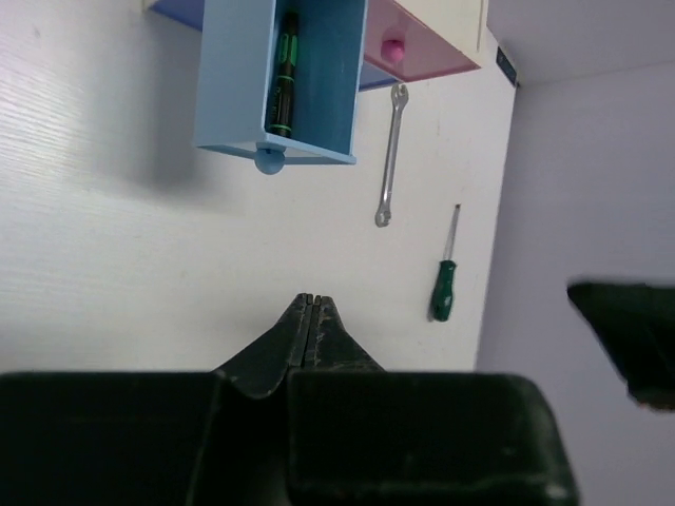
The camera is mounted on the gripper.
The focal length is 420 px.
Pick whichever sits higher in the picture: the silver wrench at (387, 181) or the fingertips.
In the picture, the silver wrench at (387, 181) appears higher than the fingertips.
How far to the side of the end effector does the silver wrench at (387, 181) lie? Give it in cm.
Just about 7.8 centimetres right.
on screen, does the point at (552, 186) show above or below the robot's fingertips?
The point at (552, 186) appears above the robot's fingertips in the image.
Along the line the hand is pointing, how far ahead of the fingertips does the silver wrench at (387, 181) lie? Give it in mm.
Approx. 335 millimetres.
